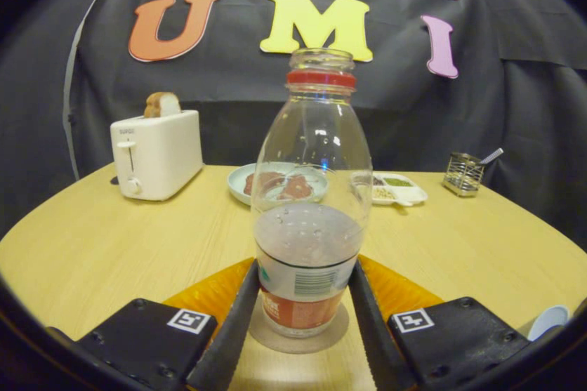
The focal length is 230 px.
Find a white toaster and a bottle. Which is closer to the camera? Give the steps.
White toaster: at (157, 151), depth ≈ 32.3 cm
Bottle: at (310, 199), depth ≈ 9.3 cm
Comparison: 9.3 < 32.3
Closer to the camera: bottle
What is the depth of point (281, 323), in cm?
12.9
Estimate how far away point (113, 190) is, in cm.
36.4
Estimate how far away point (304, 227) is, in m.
0.096
